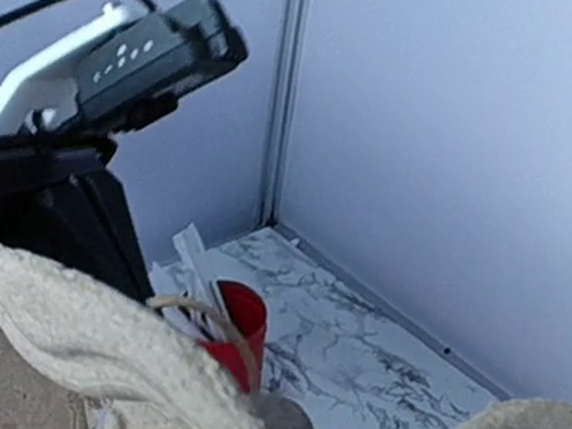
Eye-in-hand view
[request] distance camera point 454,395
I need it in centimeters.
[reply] Looks like 73.8 cm.
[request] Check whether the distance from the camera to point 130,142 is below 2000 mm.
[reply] Yes
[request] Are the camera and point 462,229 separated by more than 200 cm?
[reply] No
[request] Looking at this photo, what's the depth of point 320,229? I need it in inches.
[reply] Roughly 39.7 in.
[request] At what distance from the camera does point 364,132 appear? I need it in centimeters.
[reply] Its depth is about 87.2 cm.
